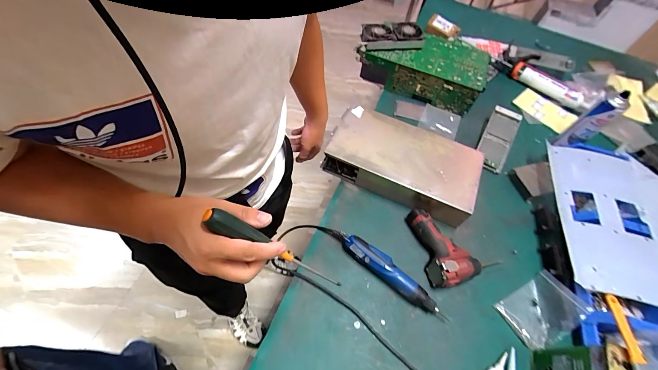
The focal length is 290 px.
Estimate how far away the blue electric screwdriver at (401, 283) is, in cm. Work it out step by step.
Opposite edges: (343, 238), (447, 320)
Real size across the line of sight ≈ 29.6 cm
Size in the image = sqrt((447 - 343)^2 + (320 - 238)^2) = 132 px
Distance from the camera = focal length * real size / size in the image = 290 * 29.6 / 132 = 65.0 cm
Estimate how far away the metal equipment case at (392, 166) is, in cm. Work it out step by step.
Opposite edges: (332, 132), (477, 194)
Real size across the line of sight ≈ 42.9 cm
Size in the image = sqrt((477 - 332)^2 + (194 - 132)^2) = 158 px
Distance from the camera = focal length * real size / size in the image = 290 * 42.9 / 158 = 78.7 cm
